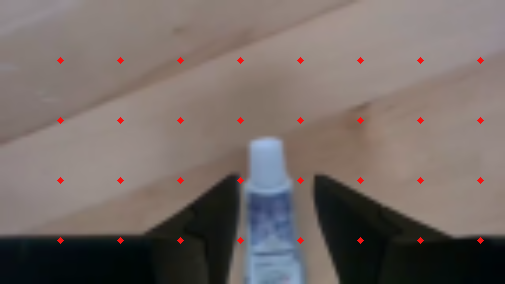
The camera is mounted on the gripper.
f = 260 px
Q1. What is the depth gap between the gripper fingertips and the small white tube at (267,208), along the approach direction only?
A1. 1.4 centimetres.

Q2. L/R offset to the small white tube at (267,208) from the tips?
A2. Left 0.3 centimetres.

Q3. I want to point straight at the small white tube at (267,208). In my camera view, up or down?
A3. Down.

